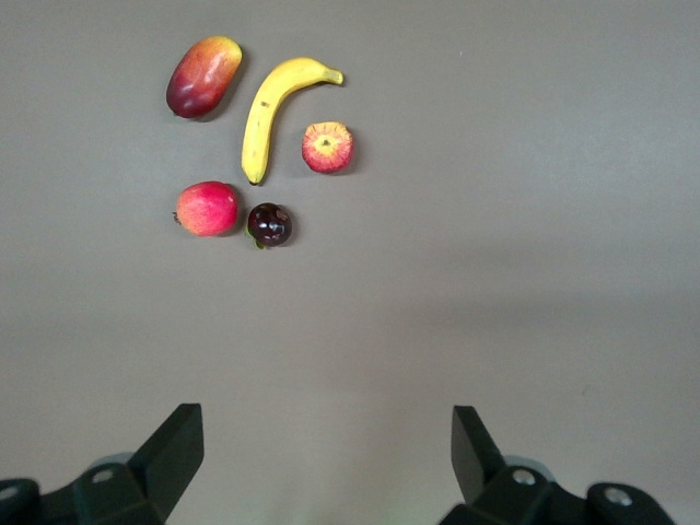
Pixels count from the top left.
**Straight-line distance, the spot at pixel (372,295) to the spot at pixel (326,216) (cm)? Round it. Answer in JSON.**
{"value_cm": 14}

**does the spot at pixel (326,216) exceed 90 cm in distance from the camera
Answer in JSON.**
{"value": false}

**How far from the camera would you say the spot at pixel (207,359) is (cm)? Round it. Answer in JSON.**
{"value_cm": 65}

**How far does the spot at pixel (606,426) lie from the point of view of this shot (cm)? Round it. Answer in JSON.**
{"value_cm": 65}

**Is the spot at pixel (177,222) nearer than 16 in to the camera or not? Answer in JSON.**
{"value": false}

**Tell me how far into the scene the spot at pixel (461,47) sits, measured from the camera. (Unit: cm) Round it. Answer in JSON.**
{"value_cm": 58}

